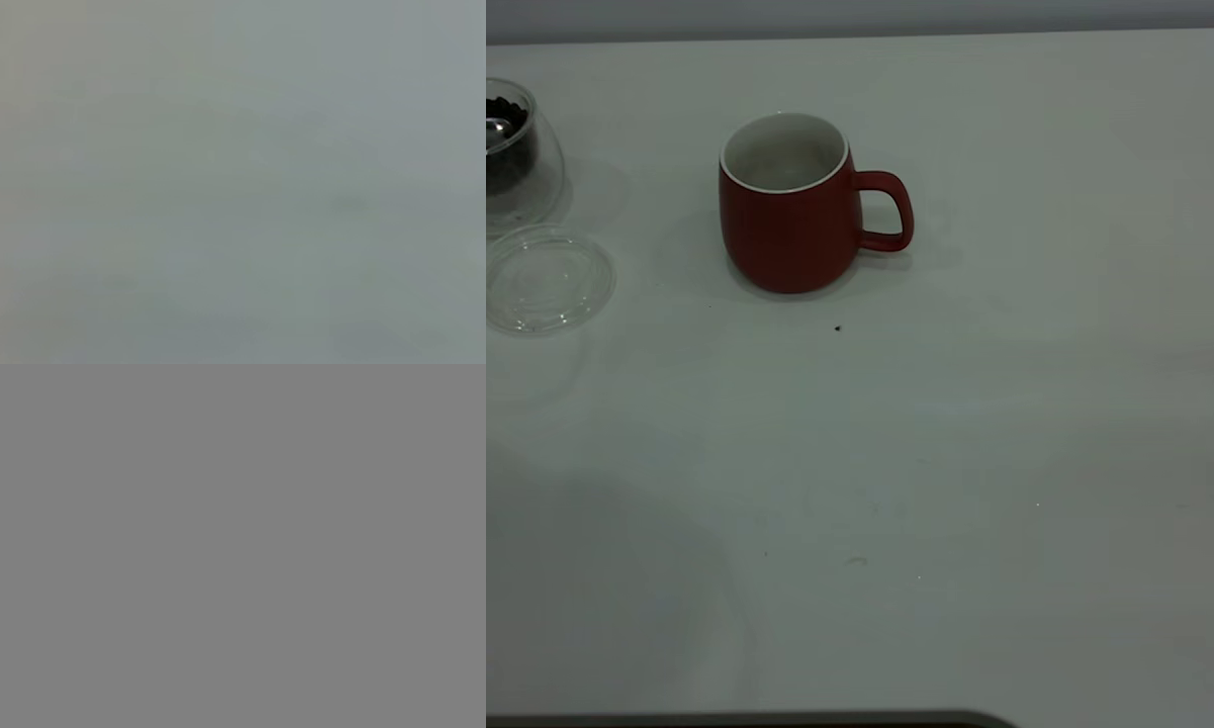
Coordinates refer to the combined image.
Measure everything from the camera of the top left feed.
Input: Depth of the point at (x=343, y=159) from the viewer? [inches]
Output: Its depth is about 22.5 inches.
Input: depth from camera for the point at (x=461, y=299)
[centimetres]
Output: Close to 51.8 centimetres.
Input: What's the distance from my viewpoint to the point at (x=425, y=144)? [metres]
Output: I'd say 0.576 metres.
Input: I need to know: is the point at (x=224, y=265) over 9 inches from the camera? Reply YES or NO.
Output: YES
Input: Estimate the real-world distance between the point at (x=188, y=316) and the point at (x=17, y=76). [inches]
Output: ~8.2 inches
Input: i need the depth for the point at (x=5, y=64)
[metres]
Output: It's roughly 0.621 metres from the lens.
